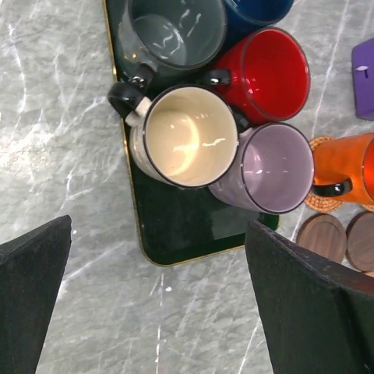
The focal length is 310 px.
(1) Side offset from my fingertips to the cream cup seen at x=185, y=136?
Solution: right by 2.1 cm
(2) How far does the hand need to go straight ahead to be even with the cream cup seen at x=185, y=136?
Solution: 18.1 cm
